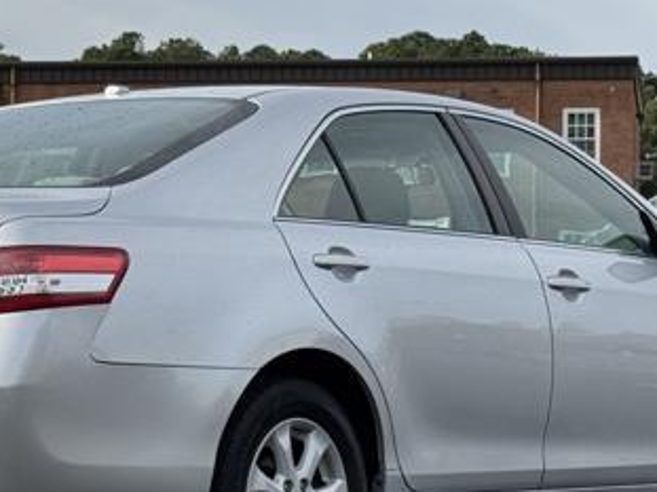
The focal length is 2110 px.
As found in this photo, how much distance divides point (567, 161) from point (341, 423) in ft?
6.35

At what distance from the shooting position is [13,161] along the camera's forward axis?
21.2 feet

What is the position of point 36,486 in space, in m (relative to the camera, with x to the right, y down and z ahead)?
(-0.77, 0.64, 5.53)

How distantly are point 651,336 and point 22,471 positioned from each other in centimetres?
288

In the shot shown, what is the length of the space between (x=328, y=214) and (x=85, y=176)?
0.85 metres

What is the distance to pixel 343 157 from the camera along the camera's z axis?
681 centimetres

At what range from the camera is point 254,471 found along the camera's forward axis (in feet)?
19.8

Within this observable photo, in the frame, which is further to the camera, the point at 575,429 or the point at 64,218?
the point at 575,429

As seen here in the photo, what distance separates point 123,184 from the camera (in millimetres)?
6013

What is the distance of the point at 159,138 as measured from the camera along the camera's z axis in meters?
6.41

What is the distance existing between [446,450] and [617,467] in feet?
3.12

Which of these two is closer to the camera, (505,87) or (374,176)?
(374,176)

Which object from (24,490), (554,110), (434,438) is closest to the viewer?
(24,490)

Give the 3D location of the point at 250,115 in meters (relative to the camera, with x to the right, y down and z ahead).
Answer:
(-0.24, -0.41, 6.59)

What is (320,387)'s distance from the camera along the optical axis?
631cm

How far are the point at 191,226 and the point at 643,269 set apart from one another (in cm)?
231

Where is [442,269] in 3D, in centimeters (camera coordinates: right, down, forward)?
(37, 7, 680)

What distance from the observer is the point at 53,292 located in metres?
5.59

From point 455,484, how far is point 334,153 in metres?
1.13

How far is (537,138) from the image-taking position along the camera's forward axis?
776cm

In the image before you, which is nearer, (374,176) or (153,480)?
(153,480)

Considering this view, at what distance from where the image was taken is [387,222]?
6809mm

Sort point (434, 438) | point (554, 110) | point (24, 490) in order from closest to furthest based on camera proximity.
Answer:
point (24, 490)
point (434, 438)
point (554, 110)
